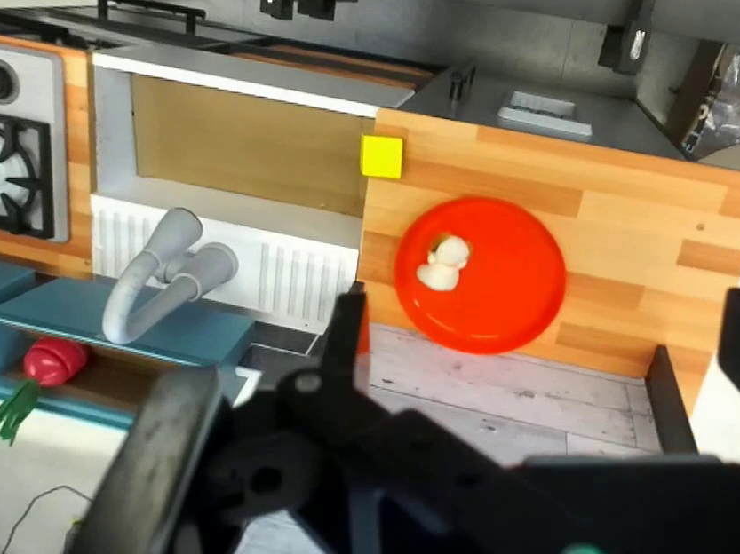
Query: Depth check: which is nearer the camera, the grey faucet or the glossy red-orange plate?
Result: The grey faucet sits closer.
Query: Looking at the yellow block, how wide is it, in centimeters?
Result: Close to 4.4 centimetres.
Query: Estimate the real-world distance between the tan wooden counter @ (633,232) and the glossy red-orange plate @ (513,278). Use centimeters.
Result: Around 13.4 centimetres.
